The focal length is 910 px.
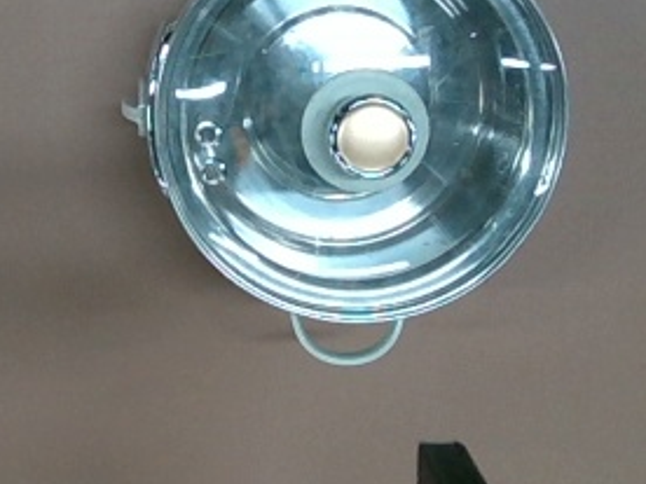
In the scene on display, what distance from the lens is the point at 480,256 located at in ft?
1.903

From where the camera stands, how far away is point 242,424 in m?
0.711

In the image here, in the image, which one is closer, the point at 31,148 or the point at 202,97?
the point at 202,97

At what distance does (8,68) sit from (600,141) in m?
0.433

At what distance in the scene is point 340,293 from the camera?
57.4 cm

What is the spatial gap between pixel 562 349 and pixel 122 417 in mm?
336

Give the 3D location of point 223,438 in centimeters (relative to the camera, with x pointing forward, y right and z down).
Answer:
(71.3, -7.8, 14.9)

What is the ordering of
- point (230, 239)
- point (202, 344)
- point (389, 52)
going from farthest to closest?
point (202, 344)
point (389, 52)
point (230, 239)

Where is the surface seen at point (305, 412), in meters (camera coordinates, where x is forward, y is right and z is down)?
(0.713, -0.016, 0.128)

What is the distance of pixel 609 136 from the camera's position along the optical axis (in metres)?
0.679

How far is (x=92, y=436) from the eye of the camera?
2.308 ft

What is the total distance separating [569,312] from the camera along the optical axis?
2.333 ft

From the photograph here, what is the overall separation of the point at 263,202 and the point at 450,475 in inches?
18.66

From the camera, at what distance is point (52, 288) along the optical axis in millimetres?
671

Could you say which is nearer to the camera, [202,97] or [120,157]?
[202,97]

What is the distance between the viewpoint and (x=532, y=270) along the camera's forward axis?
0.700 meters

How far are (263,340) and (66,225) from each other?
17.1cm

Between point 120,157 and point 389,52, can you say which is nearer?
point 389,52

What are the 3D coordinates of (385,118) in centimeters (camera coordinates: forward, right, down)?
(48.3, 3.2, -6.6)

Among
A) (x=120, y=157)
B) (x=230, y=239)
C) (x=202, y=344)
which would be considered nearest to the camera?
(x=230, y=239)

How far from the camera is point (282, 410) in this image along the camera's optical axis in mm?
711

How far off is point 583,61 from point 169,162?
0.312m

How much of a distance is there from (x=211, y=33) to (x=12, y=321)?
274 mm
